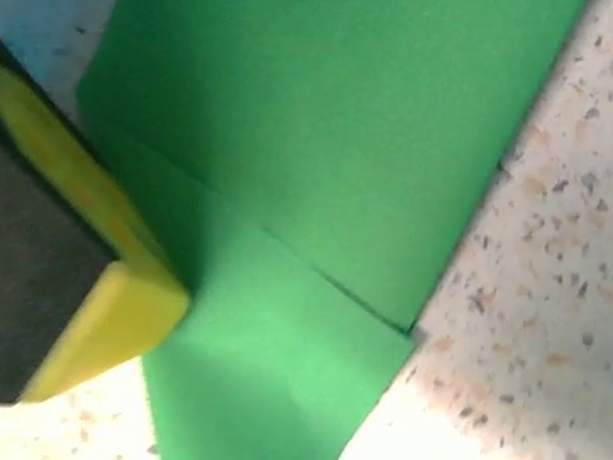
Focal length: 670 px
(1) So how far is the spot at (447,306) from the spot at (161,225), in cm? Roughly is fine.
Solution: 7 cm
(2) What's the distance to the spot at (161,225) from the camera position, in cm? Roughly is fine.
Solution: 15 cm
(3) how much further back is the spot at (175,320) compared to the spot at (11,210)
(Unit: cm) Roughly is fine.
Solution: 5 cm
(4) the depth at the spot at (278,416), in cm? Roughly is fine.
Solution: 15 cm
